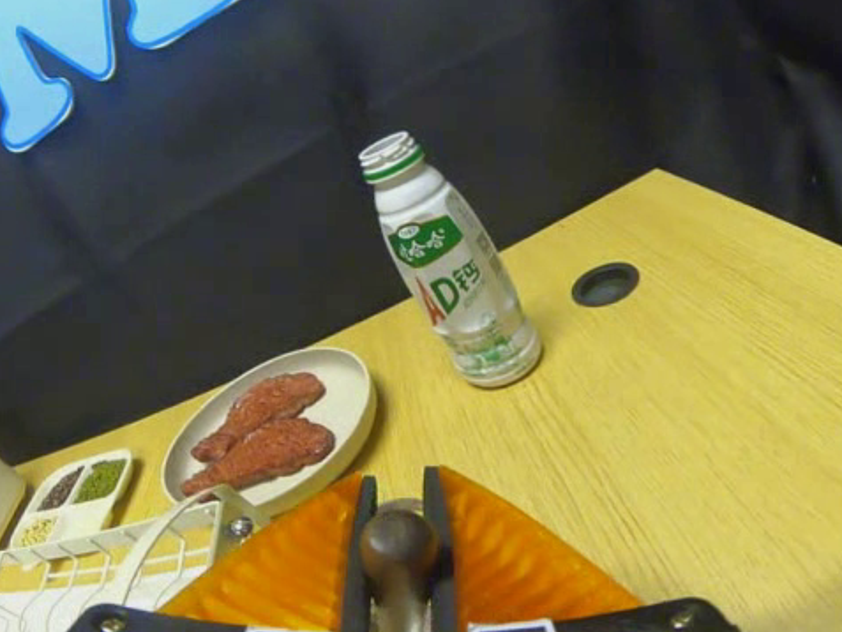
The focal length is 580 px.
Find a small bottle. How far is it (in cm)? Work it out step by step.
Position in the image: (442, 248)
Endpoints: (406, 284), (487, 236)
Size in pixels = √((487 − 406)² + (284 − 236)²) = 94 px
Real size ≈ 5.7 cm
Depth = focal length × real size / size in pixels = 580 × 5.7 / 94 = 35.2 cm
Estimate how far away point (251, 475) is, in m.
0.380
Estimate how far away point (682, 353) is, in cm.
31.1
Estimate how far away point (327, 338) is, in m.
0.586
